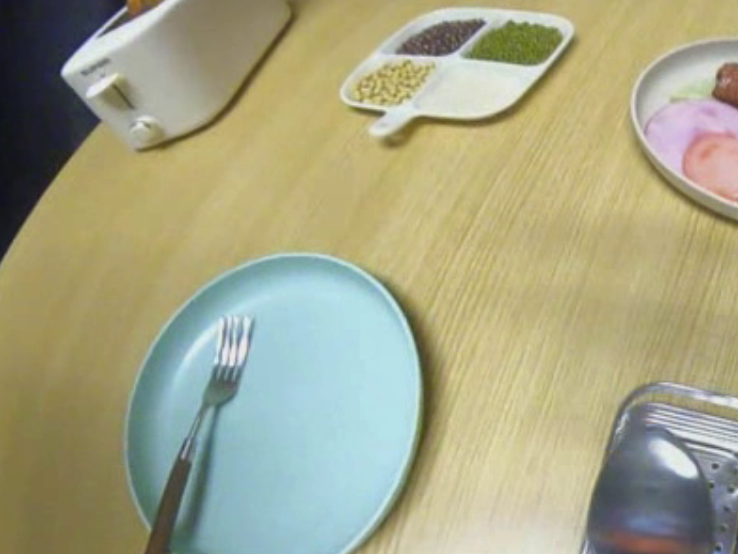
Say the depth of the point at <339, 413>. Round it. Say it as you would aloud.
Thirty-four centimetres
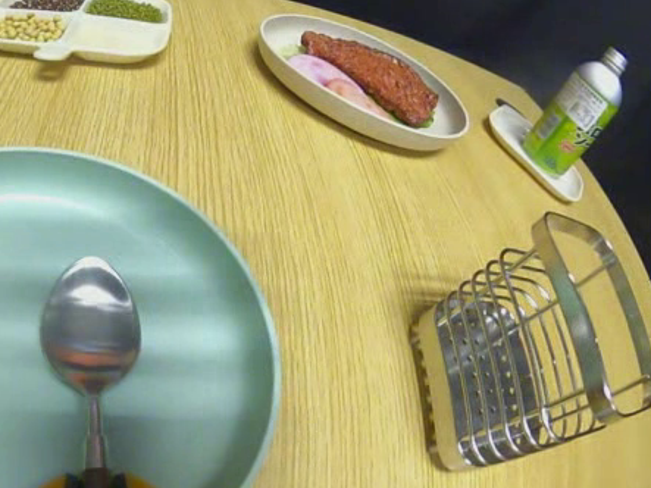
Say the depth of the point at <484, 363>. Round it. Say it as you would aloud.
Twenty-three centimetres
